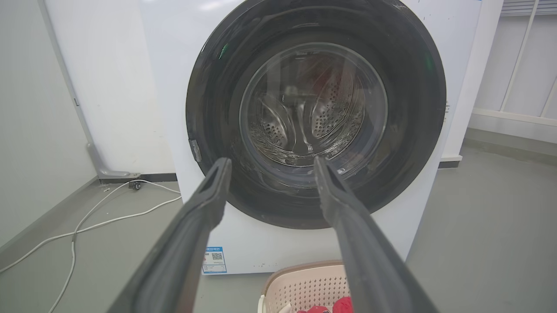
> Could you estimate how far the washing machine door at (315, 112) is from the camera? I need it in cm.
48.8 cm or so.
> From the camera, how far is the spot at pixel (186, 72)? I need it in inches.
About 15.6 in.
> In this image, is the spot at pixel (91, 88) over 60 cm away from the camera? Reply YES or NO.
YES
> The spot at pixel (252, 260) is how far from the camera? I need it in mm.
Depth: 604 mm.
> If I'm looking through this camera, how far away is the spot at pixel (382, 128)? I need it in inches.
Roughly 18.0 in.
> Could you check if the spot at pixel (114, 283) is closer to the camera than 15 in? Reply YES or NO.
NO
